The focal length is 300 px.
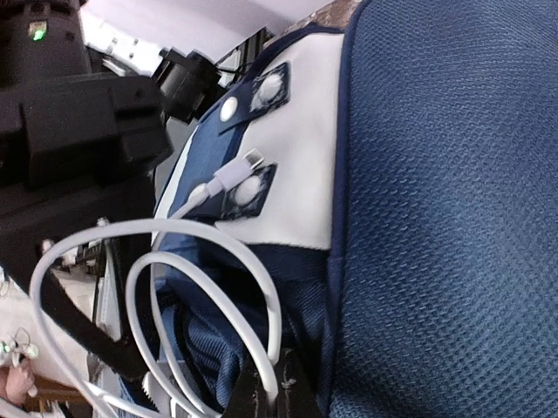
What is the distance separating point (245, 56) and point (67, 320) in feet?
1.69

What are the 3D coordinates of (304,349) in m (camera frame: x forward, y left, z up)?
(0.083, -0.010, -0.042)

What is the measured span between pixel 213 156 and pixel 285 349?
10.4 centimetres

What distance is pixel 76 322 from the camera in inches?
3.29

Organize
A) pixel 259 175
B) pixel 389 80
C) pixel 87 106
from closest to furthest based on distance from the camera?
pixel 87 106 < pixel 389 80 < pixel 259 175

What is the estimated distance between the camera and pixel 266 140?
12.4cm

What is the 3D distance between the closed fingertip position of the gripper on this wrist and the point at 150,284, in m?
0.05

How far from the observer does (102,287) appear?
2.056 ft

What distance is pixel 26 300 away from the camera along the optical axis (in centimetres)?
66.1

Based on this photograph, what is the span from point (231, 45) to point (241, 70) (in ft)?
0.41

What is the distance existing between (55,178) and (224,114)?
0.337ft

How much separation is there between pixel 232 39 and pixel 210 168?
502mm

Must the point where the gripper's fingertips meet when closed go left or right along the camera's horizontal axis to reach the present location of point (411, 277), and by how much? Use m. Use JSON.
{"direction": "right", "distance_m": 0.036}

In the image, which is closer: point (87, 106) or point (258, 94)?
point (87, 106)

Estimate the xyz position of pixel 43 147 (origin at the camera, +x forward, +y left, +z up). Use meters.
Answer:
(0.058, 0.056, 0.015)

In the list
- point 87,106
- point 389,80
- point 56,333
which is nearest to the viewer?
point 87,106

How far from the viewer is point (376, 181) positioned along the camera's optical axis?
0.08 m

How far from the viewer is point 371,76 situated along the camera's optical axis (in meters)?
0.09

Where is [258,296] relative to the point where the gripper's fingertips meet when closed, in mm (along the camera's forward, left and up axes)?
(1, 4, 24)

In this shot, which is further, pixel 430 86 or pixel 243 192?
pixel 243 192

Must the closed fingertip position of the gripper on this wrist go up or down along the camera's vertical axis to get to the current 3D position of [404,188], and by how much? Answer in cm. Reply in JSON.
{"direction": "up", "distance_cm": 5.8}

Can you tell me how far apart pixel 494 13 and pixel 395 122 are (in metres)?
0.06

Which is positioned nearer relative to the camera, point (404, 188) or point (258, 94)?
point (404, 188)

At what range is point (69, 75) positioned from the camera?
0.09 m

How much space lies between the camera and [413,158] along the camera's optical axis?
7.7cm

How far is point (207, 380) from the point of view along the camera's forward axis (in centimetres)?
9.6

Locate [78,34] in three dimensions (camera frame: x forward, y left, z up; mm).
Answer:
(92, 81, 74)
